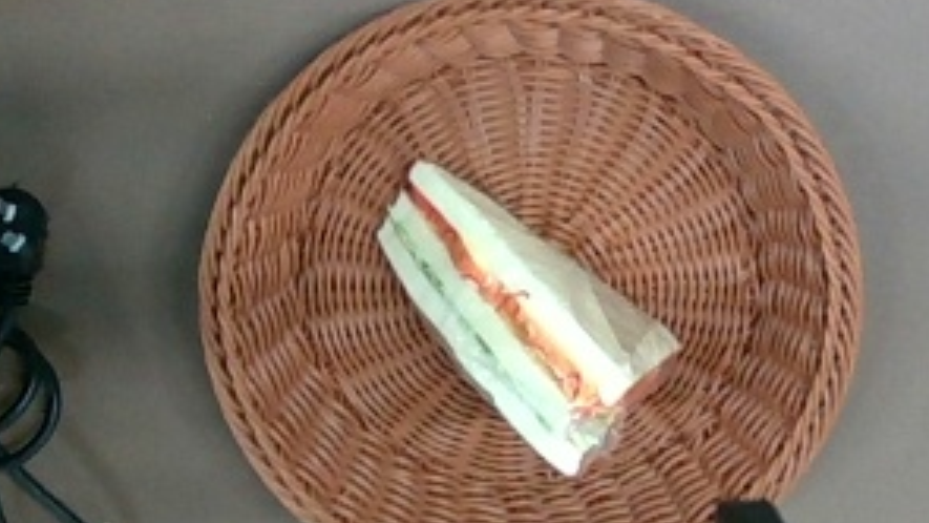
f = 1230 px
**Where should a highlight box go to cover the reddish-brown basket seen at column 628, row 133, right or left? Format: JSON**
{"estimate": "right"}

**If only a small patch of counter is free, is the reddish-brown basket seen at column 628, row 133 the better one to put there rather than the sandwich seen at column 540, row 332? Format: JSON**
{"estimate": "no"}

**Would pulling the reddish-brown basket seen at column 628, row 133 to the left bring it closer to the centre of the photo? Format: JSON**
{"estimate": "yes"}

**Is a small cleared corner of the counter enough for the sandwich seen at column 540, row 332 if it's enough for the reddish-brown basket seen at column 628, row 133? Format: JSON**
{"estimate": "yes"}

